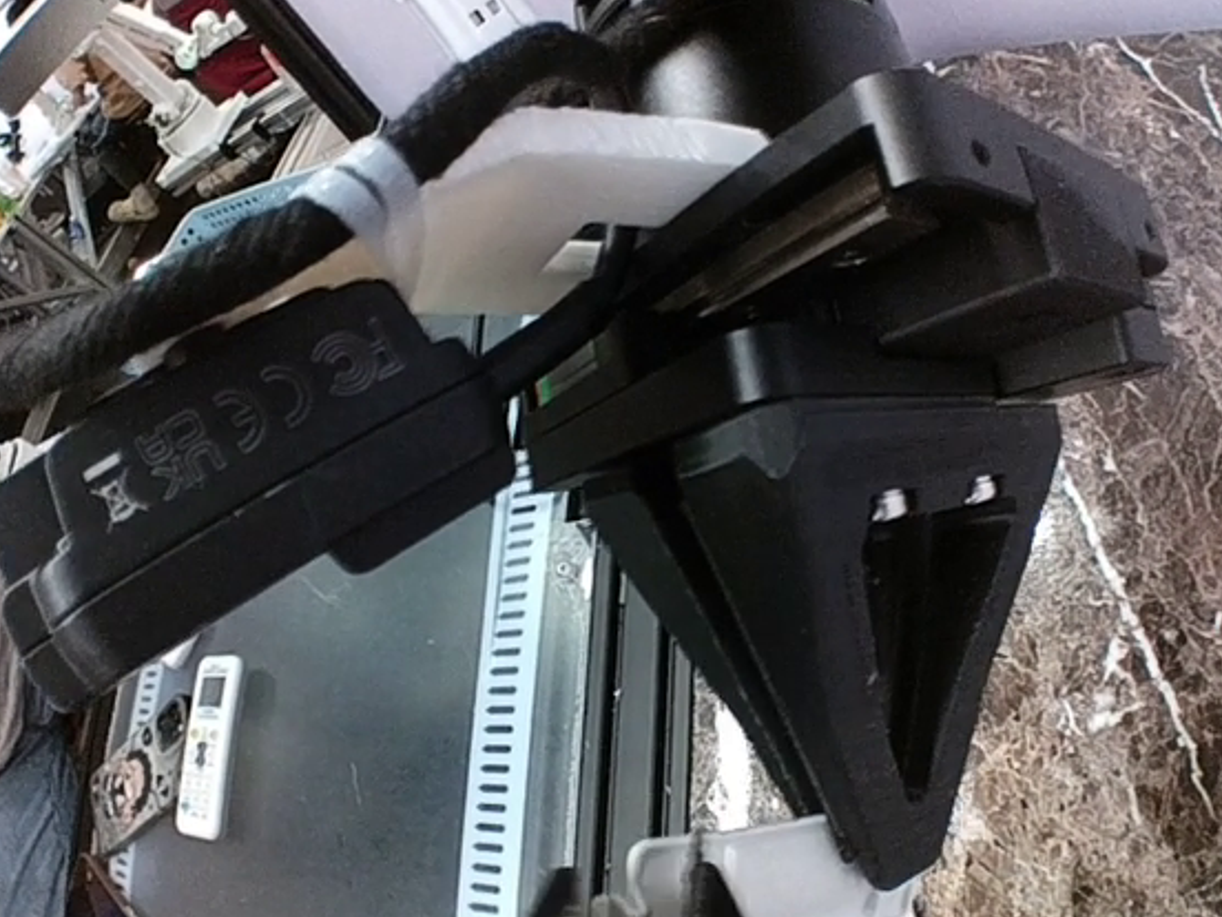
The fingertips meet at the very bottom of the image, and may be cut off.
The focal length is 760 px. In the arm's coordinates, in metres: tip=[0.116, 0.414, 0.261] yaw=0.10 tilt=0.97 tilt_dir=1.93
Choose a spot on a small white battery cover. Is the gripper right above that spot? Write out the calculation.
Small white battery cover: pixel (786, 882)
Spot straight below the gripper: (645, 895)
Offset right in the picture: about 0.017 m
Offset up in the picture: about 0.000 m
Picture right, in the arm's axes = (cos(yaw), sin(yaw)) = (cos(0.10), sin(0.10)) = (0.995, 0.100)
Picture up, in the arm's axes = (-sin(yaw), cos(yaw)) = (-0.100, 0.995)
Move = offset right * picture right + offset up * picture up = 0.017 * (0.995, 0.100) + 0.000 * (-0.100, 0.995) = (0.017, 0.002) m
Target = tip + move = (0.116, 0.414) + (0.017, 0.002) = (0.133, 0.416) m
Length of the move = sqrt(0.017^2 + 0.002^2) = 0.017 m
Lined up (within 0.02 m)? 0.017 < 0.02, so yes
